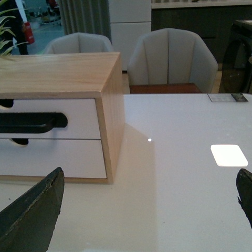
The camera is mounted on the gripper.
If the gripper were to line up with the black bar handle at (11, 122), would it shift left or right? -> Left.
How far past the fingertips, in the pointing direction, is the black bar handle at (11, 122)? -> ~22.9 cm.
